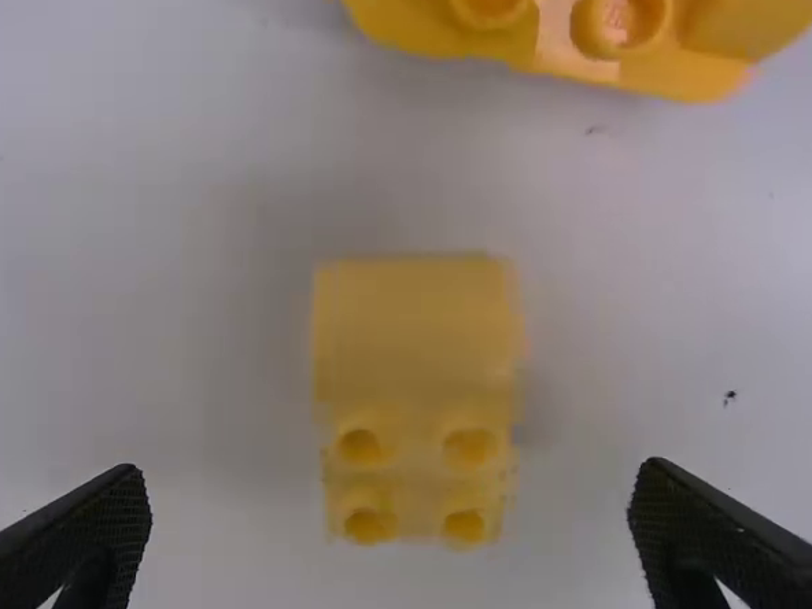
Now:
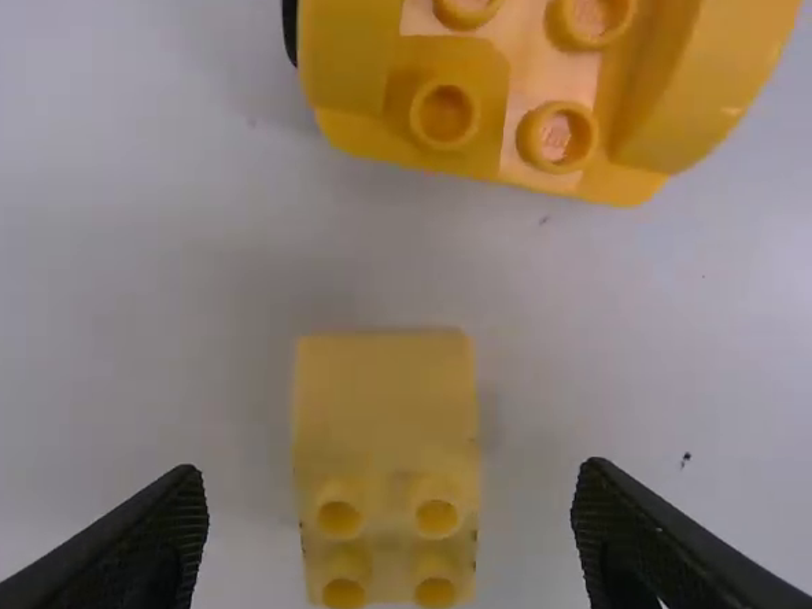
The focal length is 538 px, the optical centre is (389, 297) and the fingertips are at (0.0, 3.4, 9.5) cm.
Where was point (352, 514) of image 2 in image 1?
[375, 444]
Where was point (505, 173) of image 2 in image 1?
[559, 62]
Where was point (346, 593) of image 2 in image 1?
[369, 524]
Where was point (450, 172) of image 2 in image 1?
[495, 59]
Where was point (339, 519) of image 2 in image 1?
[362, 449]
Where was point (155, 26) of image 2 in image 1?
out of view
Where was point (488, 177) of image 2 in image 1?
[540, 68]
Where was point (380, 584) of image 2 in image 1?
[406, 517]
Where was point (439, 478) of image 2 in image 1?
[469, 409]
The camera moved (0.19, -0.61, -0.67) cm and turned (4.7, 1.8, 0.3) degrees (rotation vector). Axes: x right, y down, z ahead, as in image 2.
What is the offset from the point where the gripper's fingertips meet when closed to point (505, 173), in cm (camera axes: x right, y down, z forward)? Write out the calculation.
In image 1: (559, 62)
Lens distortion: small
With the camera's turn undone = (559, 62) rotated by (-4.7, -1.8, -0.3) degrees = (535, 114)
Shift in y = 114 − 173 = -59 px
Pixels from centre = 114 − 297 = -183 px
Depth = (focal length × move down − pixels from centre × move ahead) / shift = (538 × (-0.61) − (-183) × (-0.67)) / (-59) = (-328.18 − 122.61) / (-59) = -450.79 / (-59) = 7.6 cm
Right of the camera = (x − centre x) × depth / focal length = (505 − 389) × 7.6 / 538 = 1.6 cm
Down from the camera = (y − centre y) × depth / focal length = (173 − 297) × 7.6 / 538 = -1.8 cm
From the fingertips = (right, down, depth) − fingertips = (1.6, -1.8, 7.6) − (0.0, 3.4, 9.5) = (1.6, -5.2, -1.9) cm
Between the fingers? no
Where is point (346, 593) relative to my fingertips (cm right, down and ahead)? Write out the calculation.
In image 1: (369, 524)
Lens distortion: small, but the point shifts too little to triangulate reliably
Depth ≈ 9.1 cm
Right of the camera = (x − centre x) × depth / focal length = (346 − 389) × 9.1 / 538 = -0.7 cm
Down from the camera = (y − centre y) × depth / focal length = (593 − 297) × 9.1 / 538 = 5.0 cm
From the fingertips = (right, down, depth) − fingertips = (-0.7, 5.0, 9.1) − (0.0, 3.4, 9.5) = (-0.7, 1.6, -0.4) cm
Between the fingers? maybe
